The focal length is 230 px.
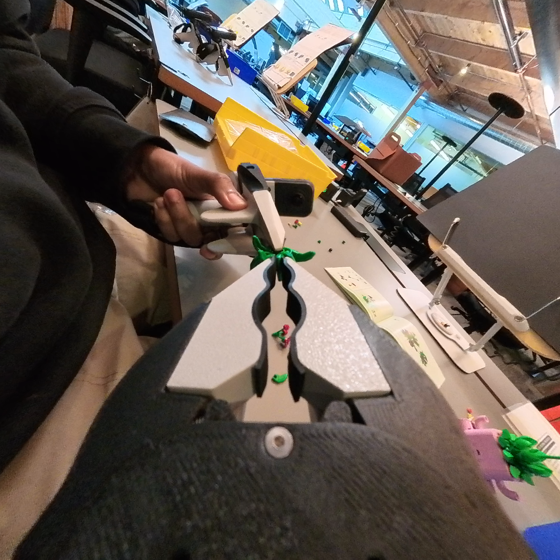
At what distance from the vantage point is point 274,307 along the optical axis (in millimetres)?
308

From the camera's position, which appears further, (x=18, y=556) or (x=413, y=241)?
(x=413, y=241)

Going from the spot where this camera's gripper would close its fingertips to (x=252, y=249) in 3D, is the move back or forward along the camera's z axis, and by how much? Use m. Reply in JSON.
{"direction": "forward", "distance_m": 0.046}

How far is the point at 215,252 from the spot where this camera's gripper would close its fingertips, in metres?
0.071

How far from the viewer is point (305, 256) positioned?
159 mm

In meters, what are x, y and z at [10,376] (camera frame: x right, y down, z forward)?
(-0.137, 0.049, 0.119)

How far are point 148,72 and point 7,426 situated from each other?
0.880 meters

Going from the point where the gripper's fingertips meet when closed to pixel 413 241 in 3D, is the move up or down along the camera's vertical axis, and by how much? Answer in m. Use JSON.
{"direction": "up", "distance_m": 0.343}

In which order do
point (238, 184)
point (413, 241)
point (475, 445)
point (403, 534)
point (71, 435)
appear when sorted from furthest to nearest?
1. point (413, 241)
2. point (475, 445)
3. point (238, 184)
4. point (71, 435)
5. point (403, 534)

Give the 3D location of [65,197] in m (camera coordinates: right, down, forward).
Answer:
(-0.192, -0.074, 0.210)

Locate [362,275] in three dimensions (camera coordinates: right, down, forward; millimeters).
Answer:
(190, -10, 541)

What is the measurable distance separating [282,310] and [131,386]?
0.828 ft

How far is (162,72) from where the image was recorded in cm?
61.1

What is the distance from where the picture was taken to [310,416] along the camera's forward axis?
0.222 m

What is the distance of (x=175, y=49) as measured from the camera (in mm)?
932

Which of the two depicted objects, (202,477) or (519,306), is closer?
(202,477)

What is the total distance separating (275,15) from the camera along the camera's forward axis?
1.863m

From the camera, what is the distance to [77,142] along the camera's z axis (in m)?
0.226

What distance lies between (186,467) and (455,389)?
1.675 ft

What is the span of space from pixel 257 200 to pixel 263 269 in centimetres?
8.8

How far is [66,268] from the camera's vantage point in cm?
15.2

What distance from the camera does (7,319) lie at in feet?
0.356

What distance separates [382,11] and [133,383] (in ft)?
24.926

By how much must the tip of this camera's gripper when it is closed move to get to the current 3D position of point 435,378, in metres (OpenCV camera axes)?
(0.260, 0.179, 0.239)

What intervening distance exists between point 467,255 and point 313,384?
0.577 metres

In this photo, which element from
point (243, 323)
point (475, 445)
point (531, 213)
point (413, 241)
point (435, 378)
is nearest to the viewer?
point (243, 323)

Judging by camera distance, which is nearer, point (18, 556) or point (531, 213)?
point (18, 556)
